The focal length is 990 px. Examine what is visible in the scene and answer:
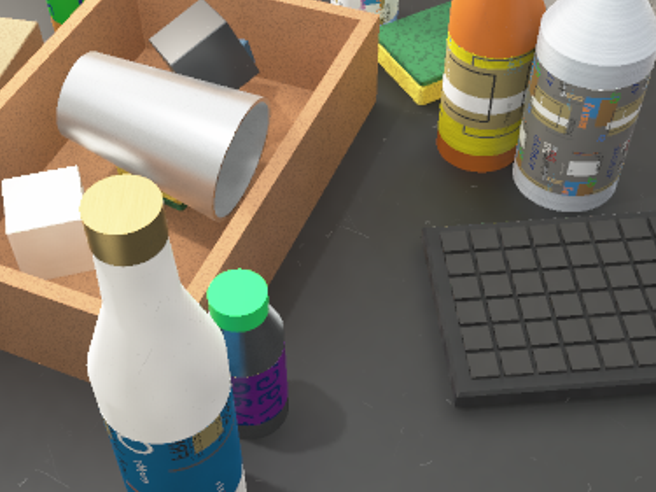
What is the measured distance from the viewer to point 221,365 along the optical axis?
41.7cm

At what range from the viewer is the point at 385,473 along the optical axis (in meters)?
0.54

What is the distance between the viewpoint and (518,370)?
56.4cm

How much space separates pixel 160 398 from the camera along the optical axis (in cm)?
40.0

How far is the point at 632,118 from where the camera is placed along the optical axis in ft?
2.04

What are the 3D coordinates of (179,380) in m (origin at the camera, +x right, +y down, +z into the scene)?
(-0.061, 0.055, 0.399)

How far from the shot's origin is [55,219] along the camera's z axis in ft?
1.96

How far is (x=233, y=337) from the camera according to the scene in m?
0.49

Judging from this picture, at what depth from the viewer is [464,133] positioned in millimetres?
674

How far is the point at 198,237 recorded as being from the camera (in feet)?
2.14

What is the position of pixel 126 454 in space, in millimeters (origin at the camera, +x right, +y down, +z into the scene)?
(-90, 93, 436)

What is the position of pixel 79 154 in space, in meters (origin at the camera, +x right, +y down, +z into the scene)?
(-0.177, -0.065, 0.706)
